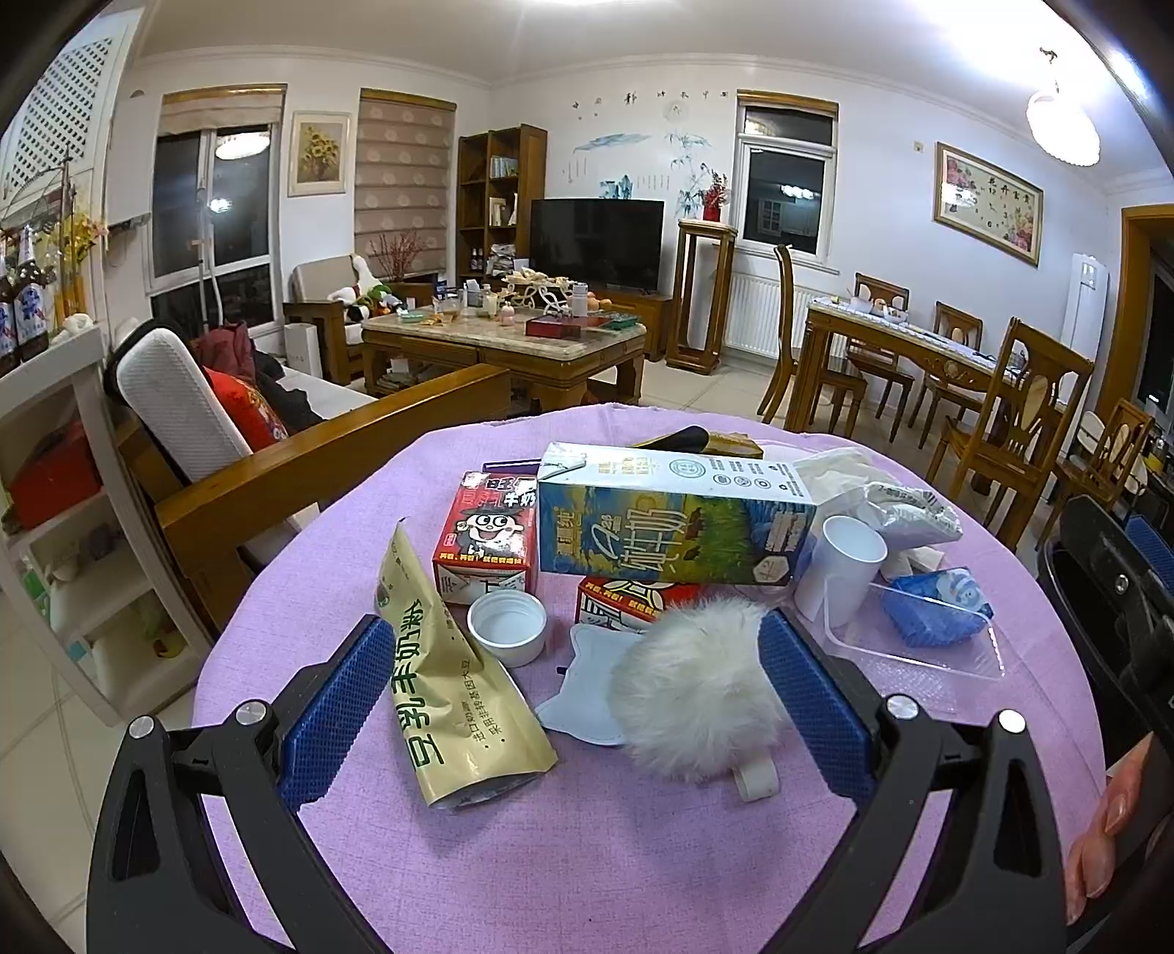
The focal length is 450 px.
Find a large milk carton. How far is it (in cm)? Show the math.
Location: (672, 525)
Edges: (672, 582), (680, 452)
Span in the image = sqrt((680 - 672)^2 + (582 - 452)^2) = 130 px
Real span ≈ 5.9 cm
Depth = focal length * real span / span in the image = 450 * 5.9 / 130 = 20.4 cm
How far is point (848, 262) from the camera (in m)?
2.629
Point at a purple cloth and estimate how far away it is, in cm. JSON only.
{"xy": [661, 867], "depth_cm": 11.4}
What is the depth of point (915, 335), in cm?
139.5
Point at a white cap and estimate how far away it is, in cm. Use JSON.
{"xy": [508, 626], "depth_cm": 20.5}
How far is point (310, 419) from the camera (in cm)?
104.9
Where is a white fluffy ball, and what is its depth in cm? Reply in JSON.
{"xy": [698, 698], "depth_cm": 13.3}
